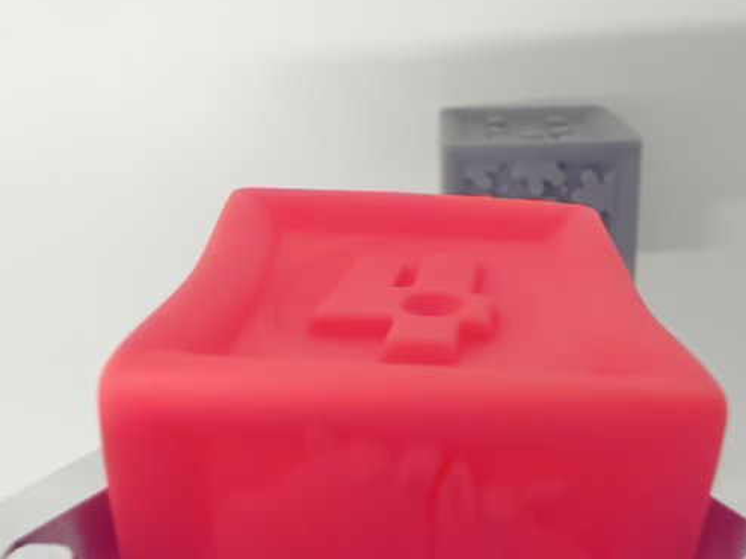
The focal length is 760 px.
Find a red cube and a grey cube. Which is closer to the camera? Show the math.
Red cube: at (284, 446), depth ≈ 7.0 cm
Grey cube: at (577, 154), depth ≈ 20.9 cm
Depths: 7.0 < 20.9
Answer: red cube
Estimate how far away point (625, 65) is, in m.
0.252
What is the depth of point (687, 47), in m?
0.250
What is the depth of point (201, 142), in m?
0.260
